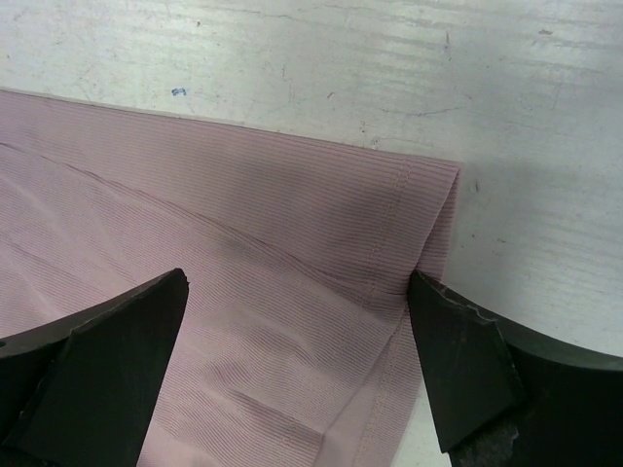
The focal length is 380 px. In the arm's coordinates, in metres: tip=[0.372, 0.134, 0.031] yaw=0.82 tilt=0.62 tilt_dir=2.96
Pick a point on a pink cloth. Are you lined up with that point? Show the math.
Pink cloth: at (297, 235)
Where the gripper would land, going straight down: (311, 264)
Offset right in the picture ≈ -0.007 m
Offset up in the picture ≈ 0.013 m
Picture right, in the arm's axes = (cos(yaw), sin(yaw)) = (cos(0.82), sin(0.82)) = (0.682, 0.731)
Picture up, in the arm's axes = (-sin(yaw), cos(yaw)) = (-0.731, 0.682)
Move = offset right · picture right + offset up · picture up = -0.007 · (0.682, 0.731) + 0.013 · (-0.731, 0.682) = (-0.014, 0.004) m
Target = tip + move = (0.372, 0.134) + (-0.014, 0.004) = (0.358, 0.138) m
Length of the move = √((-0.014)² + 0.004²) = 0.015 m
Lined up (within 0.02 m)? 0.015 < 0.02, so yes
